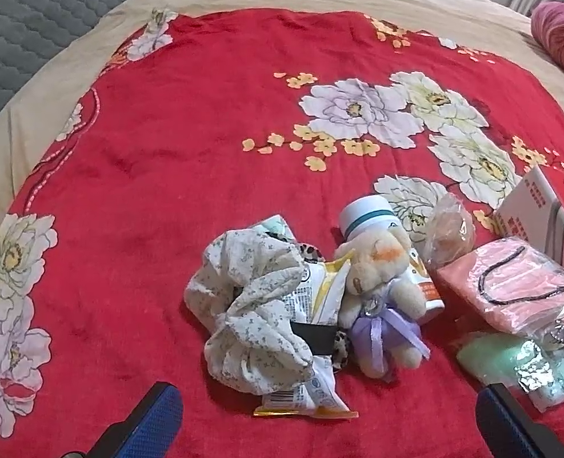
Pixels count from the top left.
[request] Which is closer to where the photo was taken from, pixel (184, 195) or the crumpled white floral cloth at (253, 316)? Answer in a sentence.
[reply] From the camera's viewpoint, the closer of pixel (184, 195) and the crumpled white floral cloth at (253, 316) is the crumpled white floral cloth at (253, 316).
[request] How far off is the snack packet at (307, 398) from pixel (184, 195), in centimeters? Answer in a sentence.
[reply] The real-world distance between pixel (184, 195) and the snack packet at (307, 398) is approximately 21.5cm.
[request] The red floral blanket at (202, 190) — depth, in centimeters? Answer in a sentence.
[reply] In camera coordinates, the red floral blanket at (202, 190) has a depth of 33.1cm.
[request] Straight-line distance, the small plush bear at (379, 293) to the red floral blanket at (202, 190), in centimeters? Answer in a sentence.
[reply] As the crow flies, the small plush bear at (379, 293) to the red floral blanket at (202, 190) is 19.4cm.
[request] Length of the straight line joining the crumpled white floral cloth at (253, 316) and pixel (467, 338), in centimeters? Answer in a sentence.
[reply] Pixel (467, 338) lies at a distance from the crumpled white floral cloth at (253, 316) of about 16.0cm.
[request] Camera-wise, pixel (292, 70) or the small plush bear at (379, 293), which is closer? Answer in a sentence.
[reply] Out of pixel (292, 70) and the small plush bear at (379, 293), closest to the camera is the small plush bear at (379, 293).
